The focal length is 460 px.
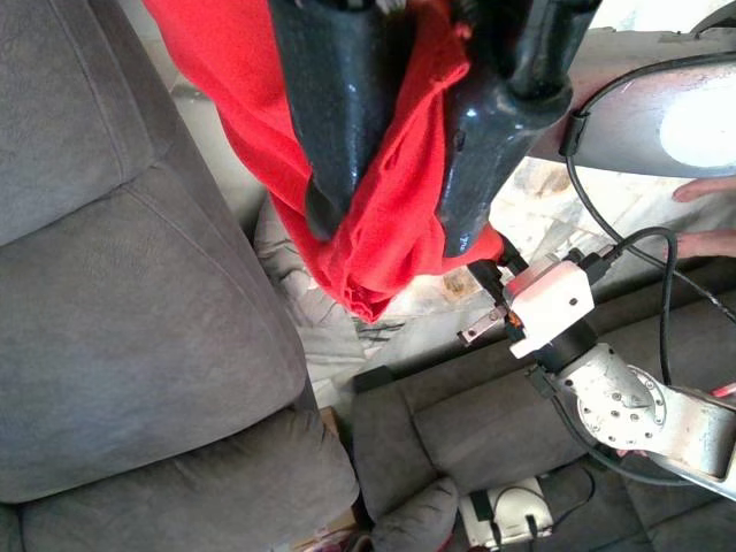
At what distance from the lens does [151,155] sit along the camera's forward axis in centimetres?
45.3

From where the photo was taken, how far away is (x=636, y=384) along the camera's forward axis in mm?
294

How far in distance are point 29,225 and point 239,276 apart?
0.820 ft

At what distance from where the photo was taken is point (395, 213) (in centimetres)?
6.6

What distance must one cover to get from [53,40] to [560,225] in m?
1.352

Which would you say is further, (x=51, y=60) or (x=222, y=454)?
(x=222, y=454)

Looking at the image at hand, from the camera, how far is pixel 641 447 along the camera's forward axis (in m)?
0.288

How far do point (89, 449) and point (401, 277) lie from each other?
73.7 centimetres

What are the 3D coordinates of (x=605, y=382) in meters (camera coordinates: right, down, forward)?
(0.153, 0.072, 0.296)

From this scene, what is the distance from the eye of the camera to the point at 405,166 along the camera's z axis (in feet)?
0.199

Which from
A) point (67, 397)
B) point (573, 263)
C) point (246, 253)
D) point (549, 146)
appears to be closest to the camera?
point (573, 263)

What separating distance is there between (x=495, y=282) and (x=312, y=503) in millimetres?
635

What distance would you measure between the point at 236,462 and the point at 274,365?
18.3cm

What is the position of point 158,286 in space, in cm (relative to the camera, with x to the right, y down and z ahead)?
(-24.1, 1.6, 51.2)

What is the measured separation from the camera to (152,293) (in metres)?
0.512

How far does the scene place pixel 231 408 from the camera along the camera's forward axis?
71.0 centimetres

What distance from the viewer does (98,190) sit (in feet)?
1.405

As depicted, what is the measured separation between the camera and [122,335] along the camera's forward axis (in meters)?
0.520

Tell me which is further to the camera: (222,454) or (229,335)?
(222,454)

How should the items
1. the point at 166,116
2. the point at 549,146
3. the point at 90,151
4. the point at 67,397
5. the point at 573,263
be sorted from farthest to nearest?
the point at 67,397, the point at 166,116, the point at 90,151, the point at 549,146, the point at 573,263

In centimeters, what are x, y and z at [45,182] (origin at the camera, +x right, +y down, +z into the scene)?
(-28.4, -7.9, 39.2)

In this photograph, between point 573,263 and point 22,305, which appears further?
point 22,305

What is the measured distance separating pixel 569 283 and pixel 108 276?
0.445m
